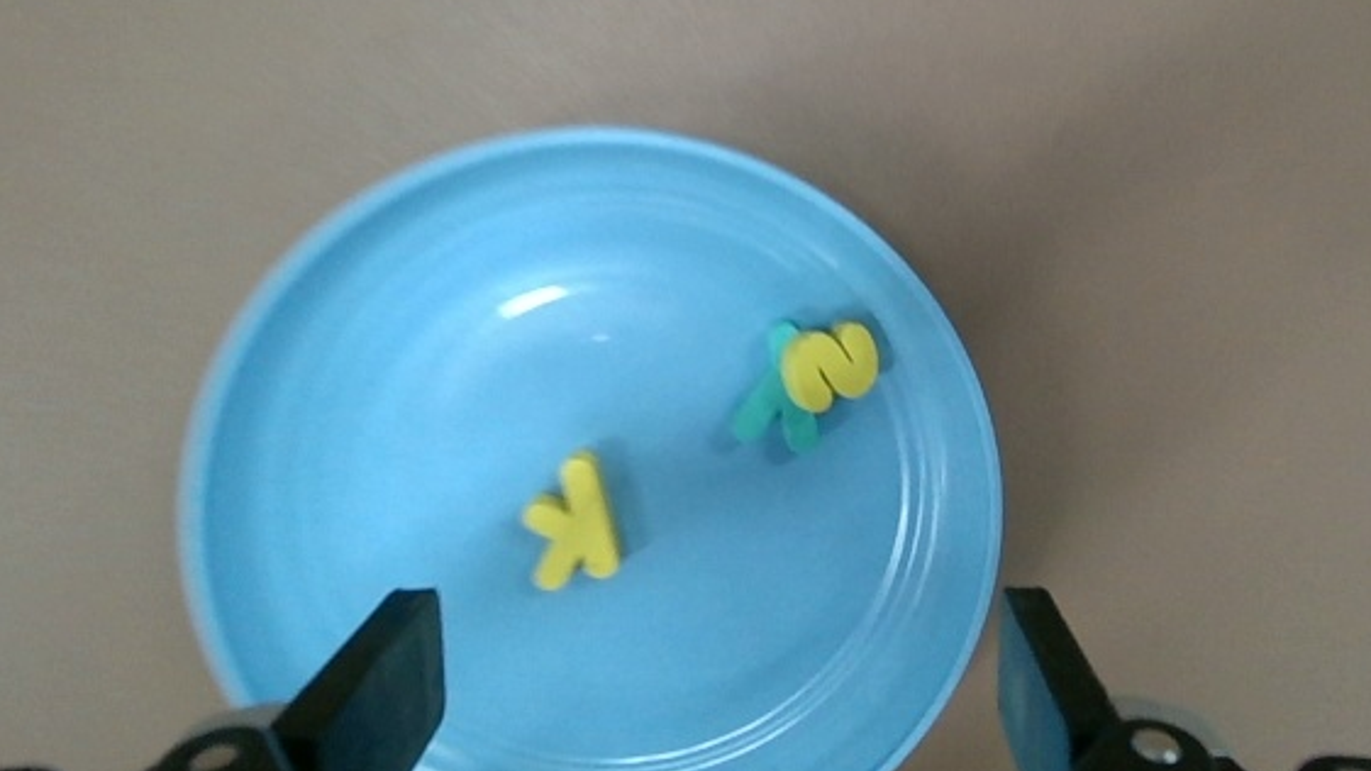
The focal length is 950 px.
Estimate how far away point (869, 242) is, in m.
0.23
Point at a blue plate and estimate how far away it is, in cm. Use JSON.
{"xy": [364, 386], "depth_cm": 24.2}
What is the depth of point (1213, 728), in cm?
27.6
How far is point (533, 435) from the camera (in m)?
0.25
